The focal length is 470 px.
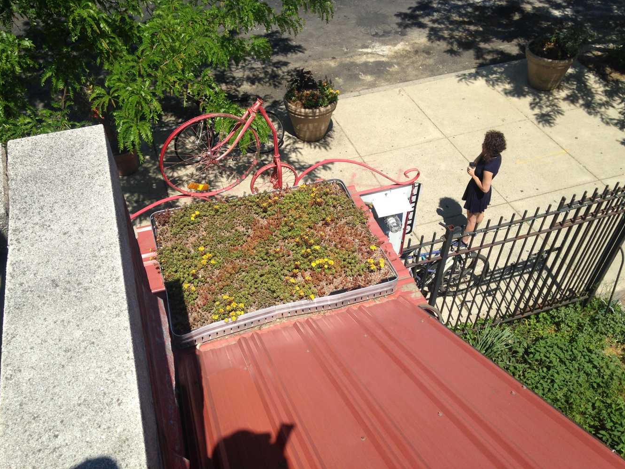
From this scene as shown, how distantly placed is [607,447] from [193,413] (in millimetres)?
2613

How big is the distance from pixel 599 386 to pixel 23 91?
23.6 feet

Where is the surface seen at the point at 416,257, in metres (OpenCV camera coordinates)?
(1.06, 0.23, 4.79)

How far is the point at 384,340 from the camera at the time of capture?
3727 millimetres

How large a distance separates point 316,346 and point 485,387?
4.16 feet

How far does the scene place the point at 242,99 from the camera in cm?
842

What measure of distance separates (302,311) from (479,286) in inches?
114

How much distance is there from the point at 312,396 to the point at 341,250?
63.2 inches

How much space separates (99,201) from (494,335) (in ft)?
16.3

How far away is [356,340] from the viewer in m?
3.74

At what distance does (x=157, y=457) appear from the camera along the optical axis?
5.41 ft

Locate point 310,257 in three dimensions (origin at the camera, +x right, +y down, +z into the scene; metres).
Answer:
(-0.02, 0.22, 4.40)

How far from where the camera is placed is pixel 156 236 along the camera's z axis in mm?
4569

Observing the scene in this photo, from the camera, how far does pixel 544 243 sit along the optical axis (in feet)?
16.5

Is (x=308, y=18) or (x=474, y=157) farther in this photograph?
(x=308, y=18)

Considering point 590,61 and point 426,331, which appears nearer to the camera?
point 426,331

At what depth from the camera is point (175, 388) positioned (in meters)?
3.03

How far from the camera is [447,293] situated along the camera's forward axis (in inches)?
216

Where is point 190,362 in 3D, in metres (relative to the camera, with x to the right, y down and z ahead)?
(-0.93, 0.97, 3.60)

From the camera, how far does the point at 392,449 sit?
2839mm

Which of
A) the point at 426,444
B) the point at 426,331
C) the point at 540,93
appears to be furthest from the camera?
the point at 540,93

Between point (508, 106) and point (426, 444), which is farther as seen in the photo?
point (508, 106)

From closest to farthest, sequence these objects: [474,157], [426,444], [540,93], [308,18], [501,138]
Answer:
[426,444], [501,138], [474,157], [540,93], [308,18]
